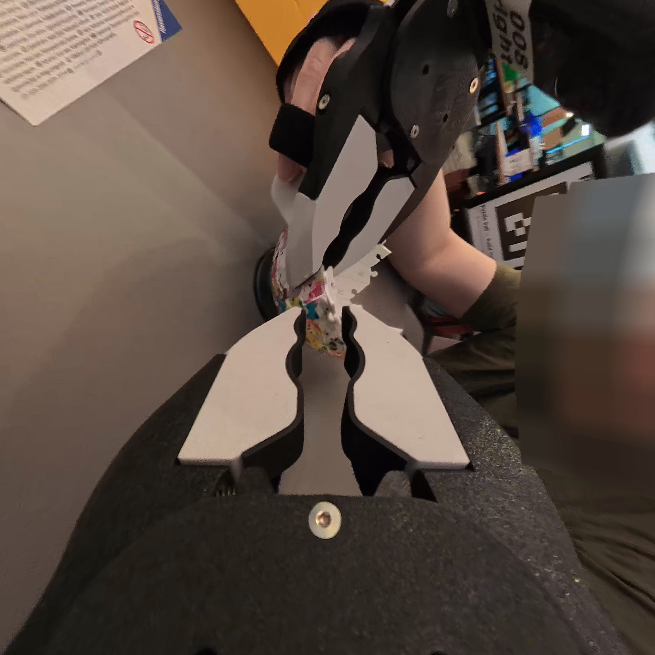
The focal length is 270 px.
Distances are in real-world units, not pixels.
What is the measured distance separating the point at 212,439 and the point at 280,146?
141 mm

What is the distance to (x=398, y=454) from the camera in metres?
0.064

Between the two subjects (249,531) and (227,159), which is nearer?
(249,531)

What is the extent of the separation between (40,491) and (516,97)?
6697 millimetres

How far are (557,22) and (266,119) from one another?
0.243 metres

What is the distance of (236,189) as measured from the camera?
0.755ft

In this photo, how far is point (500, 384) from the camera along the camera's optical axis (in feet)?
1.383

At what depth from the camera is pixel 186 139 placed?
201 millimetres

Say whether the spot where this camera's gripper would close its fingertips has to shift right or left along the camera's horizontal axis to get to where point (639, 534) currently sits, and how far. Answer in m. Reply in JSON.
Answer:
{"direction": "right", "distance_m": 0.320}

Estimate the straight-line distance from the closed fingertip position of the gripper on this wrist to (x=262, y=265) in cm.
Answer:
11.7

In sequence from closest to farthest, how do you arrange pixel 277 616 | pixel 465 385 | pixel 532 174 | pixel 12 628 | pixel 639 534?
pixel 277 616 → pixel 12 628 → pixel 639 534 → pixel 465 385 → pixel 532 174

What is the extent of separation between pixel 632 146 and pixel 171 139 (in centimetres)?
655.5

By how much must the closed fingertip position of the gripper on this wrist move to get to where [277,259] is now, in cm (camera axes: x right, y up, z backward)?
(-3.4, 4.0, -5.2)

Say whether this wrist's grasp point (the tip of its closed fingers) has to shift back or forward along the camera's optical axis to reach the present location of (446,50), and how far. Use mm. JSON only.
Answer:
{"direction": "back", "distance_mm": 22}

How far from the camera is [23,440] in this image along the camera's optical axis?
0.412 feet

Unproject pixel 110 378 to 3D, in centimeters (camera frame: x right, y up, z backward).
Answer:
(-12.0, -2.8, -15.2)

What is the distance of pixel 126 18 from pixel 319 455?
35.9 cm

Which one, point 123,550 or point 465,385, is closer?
point 123,550

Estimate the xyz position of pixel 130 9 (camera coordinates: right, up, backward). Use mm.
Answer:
(-130, 209, -181)

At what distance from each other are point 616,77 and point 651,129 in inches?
250.80

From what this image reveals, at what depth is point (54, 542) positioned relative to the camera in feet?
0.424

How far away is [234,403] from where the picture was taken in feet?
0.250

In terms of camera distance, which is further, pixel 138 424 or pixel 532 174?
pixel 532 174

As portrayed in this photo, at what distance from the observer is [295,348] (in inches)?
3.85

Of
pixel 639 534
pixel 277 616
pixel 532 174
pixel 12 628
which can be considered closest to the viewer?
pixel 277 616

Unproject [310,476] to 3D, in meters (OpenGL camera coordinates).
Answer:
(-0.016, -0.139, -0.257)

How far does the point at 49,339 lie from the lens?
13.5 cm
